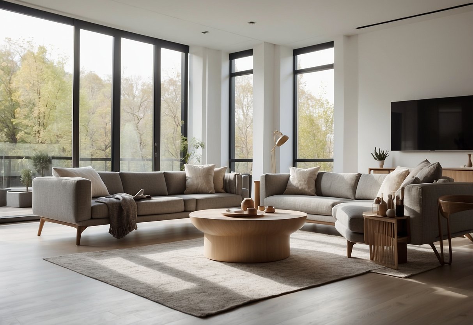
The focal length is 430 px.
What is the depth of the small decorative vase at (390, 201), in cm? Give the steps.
Opposite edges: (389, 194), (391, 209)
True span ≈ 12.0 cm
Span in pixels = √((391 - 389)² + (209 - 194)²) = 15 px
Depth = focal length · true span / span in pixels = 430 · 12.0 / 15 = 344.0 cm
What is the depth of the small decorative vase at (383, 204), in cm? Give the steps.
Opposite edges: (383, 193), (381, 216)
True span ≈ 18.2 cm
Span in pixels = √((383 - 381)² + (216 - 193)²) = 23 px
Depth = focal length · true span / span in pixels = 430 · 18.2 / 23 = 340.3 cm
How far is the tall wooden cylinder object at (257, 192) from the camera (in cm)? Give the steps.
Opposite edges: (257, 180), (256, 207)
True span ≈ 40.5 cm
Span in pixels = √((257 - 256)² + (207 - 180)²) = 27 px
Depth = focal length · true span / span in pixels = 430 · 40.5 / 27 = 645.0 cm
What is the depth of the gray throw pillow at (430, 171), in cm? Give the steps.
Opposite edges: (415, 177), (440, 164)
True span ≈ 24.4 cm
Span in pixels = √((440 - 415)² + (177 - 164)²) = 28 px
Depth = focal length · true span / span in pixels = 430 · 24.4 / 28 = 374.7 cm
